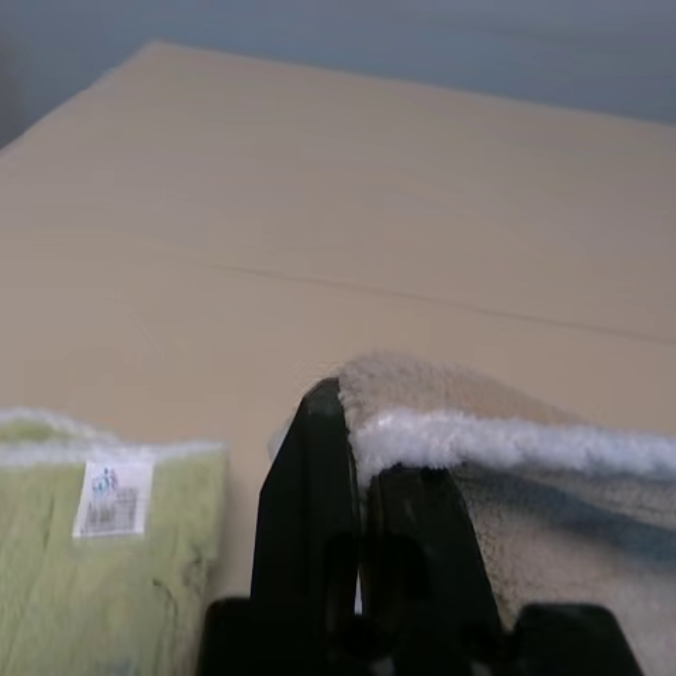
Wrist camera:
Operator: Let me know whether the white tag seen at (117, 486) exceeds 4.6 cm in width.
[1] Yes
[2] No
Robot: [2]
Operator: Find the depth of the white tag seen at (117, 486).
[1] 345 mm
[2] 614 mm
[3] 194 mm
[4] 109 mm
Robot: [3]
